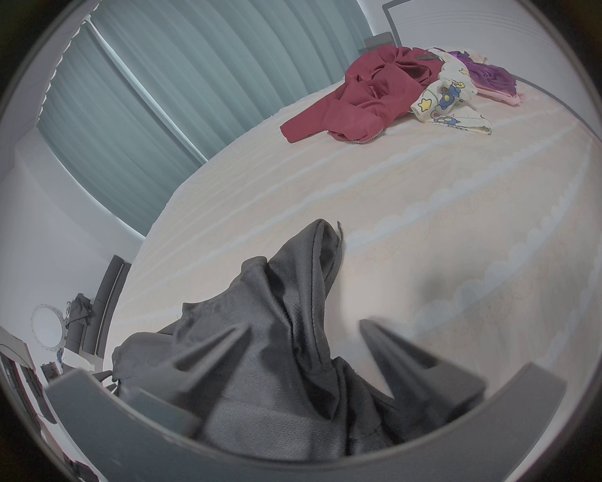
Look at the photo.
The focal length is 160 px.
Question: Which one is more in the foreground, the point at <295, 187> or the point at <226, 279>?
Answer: The point at <226, 279>

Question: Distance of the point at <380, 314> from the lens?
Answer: 0.094 m

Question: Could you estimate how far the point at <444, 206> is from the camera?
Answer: 0.107 m

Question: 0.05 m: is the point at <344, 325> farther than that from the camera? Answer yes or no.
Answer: Yes

